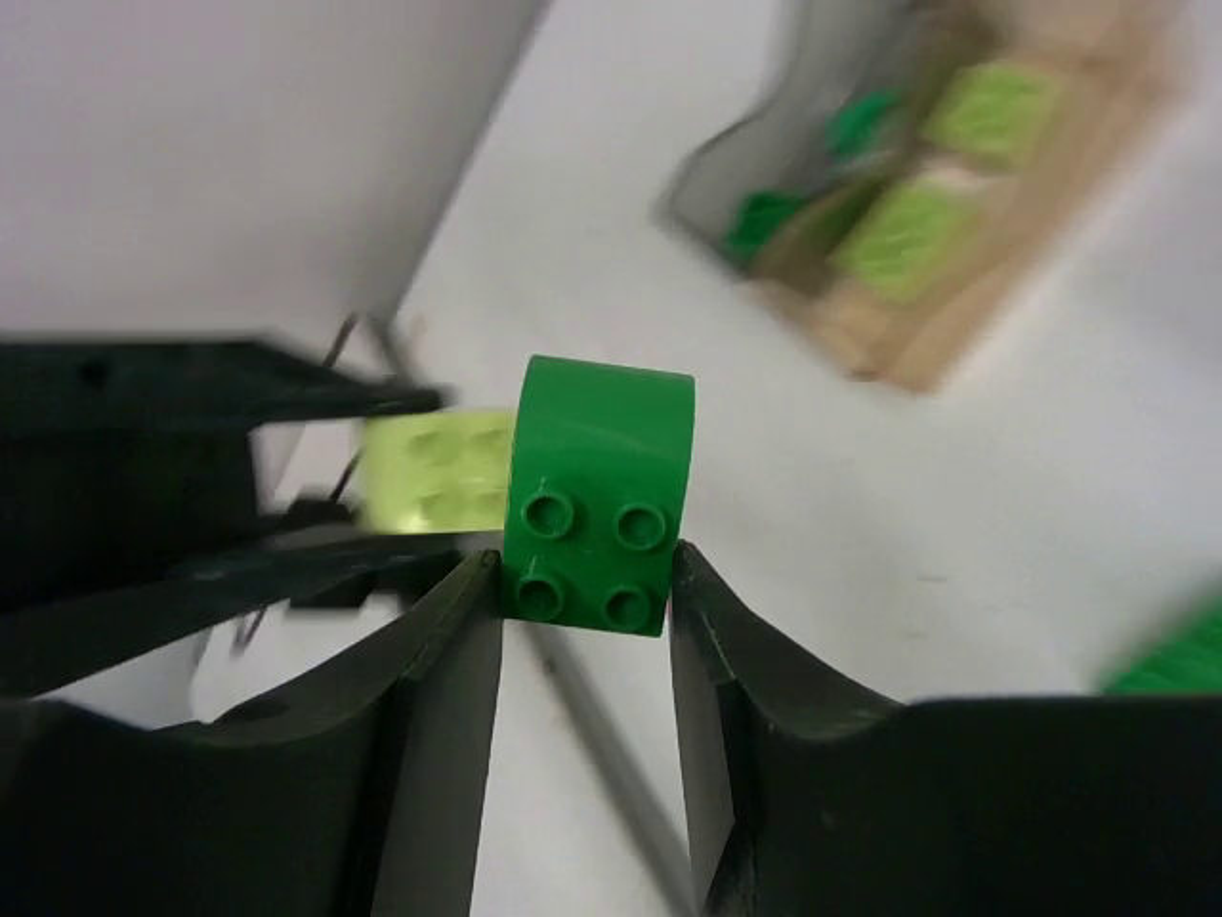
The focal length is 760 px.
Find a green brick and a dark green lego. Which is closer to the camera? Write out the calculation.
Green brick: at (434, 469), depth ≈ 19.7 cm
Dark green lego: at (604, 430), depth ≈ 13.3 cm
Compare the depths: 13.3 < 19.7
Closer: dark green lego
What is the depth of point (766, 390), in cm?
41.0
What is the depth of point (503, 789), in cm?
52.5
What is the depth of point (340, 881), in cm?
6.5
